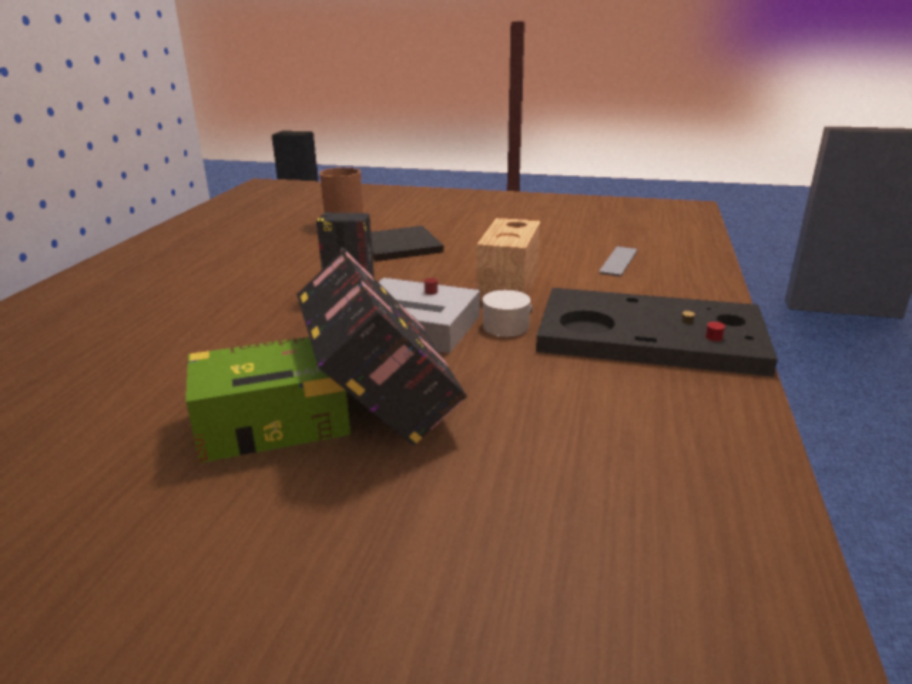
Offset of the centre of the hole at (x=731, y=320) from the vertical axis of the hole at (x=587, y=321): 121 mm
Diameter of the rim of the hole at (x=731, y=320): 24 mm
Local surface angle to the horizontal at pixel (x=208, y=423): 90°
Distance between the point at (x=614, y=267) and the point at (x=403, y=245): 235 mm
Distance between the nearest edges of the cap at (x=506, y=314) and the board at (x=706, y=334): 12 mm
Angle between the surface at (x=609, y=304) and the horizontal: 0°
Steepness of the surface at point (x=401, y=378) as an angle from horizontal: 90°
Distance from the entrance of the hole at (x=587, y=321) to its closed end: 10 mm
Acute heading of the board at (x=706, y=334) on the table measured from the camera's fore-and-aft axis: 76°
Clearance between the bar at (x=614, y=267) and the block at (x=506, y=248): 64 mm
